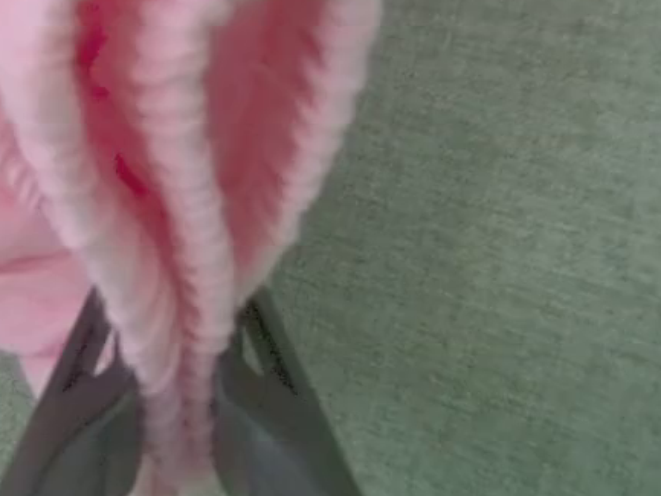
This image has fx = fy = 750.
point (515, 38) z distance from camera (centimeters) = 12
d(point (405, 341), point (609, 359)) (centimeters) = 3
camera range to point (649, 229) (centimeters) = 12
